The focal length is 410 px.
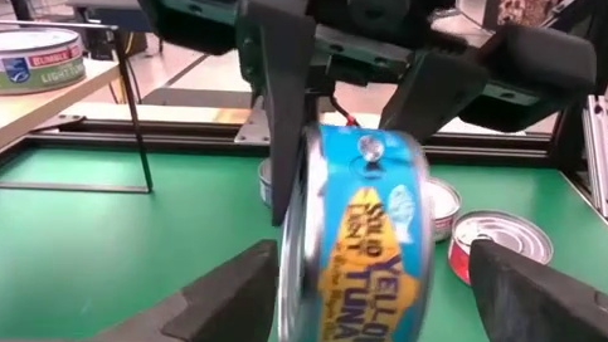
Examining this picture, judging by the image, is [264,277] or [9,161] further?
[9,161]

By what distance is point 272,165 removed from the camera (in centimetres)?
15.3

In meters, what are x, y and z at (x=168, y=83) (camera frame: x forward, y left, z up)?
(3.151, 1.005, 0.650)

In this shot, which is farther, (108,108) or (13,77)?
(108,108)

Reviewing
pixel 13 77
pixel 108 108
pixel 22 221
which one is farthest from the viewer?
pixel 108 108

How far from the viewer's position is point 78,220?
43.2 cm

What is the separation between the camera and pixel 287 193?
0.15m

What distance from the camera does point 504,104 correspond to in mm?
198

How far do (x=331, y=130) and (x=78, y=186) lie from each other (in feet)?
1.47

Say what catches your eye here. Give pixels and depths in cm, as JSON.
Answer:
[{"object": "label", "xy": [366, 250], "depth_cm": 10.3}]

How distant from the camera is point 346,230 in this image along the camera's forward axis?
0.338ft

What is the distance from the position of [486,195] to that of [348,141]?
39.9 cm

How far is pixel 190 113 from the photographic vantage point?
2.225 feet

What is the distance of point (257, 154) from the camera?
0.55 m

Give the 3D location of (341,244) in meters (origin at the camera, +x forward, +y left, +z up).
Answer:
(0.102, -0.010, -0.019)

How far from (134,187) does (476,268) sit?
17.82 inches

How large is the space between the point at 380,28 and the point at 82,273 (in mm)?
332

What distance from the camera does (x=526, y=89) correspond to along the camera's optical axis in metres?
0.17
